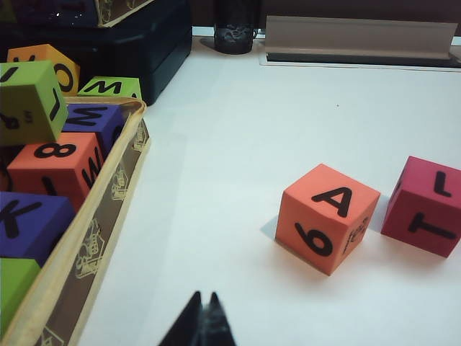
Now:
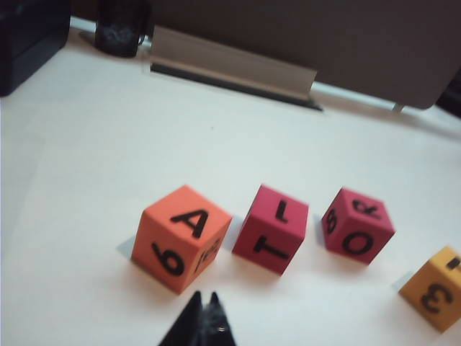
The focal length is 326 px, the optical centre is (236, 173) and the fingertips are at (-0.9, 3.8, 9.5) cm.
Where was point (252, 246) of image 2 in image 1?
[406, 225]
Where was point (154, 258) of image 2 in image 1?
[299, 238]
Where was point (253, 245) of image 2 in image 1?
[407, 224]
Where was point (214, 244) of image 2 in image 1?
[362, 223]
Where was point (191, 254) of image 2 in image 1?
[339, 233]
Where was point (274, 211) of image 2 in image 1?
[432, 184]
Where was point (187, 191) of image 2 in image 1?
[325, 169]
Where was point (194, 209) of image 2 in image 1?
[335, 187]
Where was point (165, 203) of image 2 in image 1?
[304, 183]
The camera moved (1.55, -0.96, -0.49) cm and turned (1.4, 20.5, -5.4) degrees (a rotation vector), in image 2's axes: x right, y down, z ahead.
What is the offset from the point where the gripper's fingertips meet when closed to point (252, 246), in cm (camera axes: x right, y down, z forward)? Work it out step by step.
In image 1: (406, 225)
Lens distortion: small, but the shift is too small to rely on once the turn is undone
Depth by eye ≈ 28.9 cm
Right of the camera = (x - centre x) × depth / focal length = (252 - 236) × 28.9 / 326 = 1.4 cm
Down from the camera = (y - centre y) × depth / focal length = (246 - 173) × 28.9 / 326 = 6.5 cm
From the fingertips = (right, down, depth) - fingertips = (1.4, 6.5, 28.9) - (-0.9, 3.8, 9.5) = (2.3, 2.7, 19.4) cm
Would the fingertips close on that exact spot? no
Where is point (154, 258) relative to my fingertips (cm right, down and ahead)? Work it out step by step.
In image 1: (299, 238)
Lens distortion: small
Corrected for the turn = (299, 238) rotated by (-1.4, -20.5, 5.4) degrees = (174, 246)
Shift in x = 174 - 154 = 20 px
Pixels from centre = 174 - 236 = -62 px
Depth = (focal length × move right - pixels from centre × move ahead) / shift = (326 × 1.55 - (-62) × (-0.49)) / 20 = (505.3 - 30.38) / 20 = 474.92 / 20 = 23.7 cm
Right of the camera = (x - centre x) × depth / focal length = (154 - 236) × 23.7 / 326 = -6.0 cm
Down from the camera = (y - centre y) × depth / focal length = (258 - 173) × 23.7 / 326 = 6.2 cm
From the fingertips = (right, down, depth) - fingertips = (-6.0, 6.2, 23.7) - (-0.9, 3.8, 9.5) = (-5.1, 2.4, 14.2) cm
Would the fingertips close on that exact spot? no
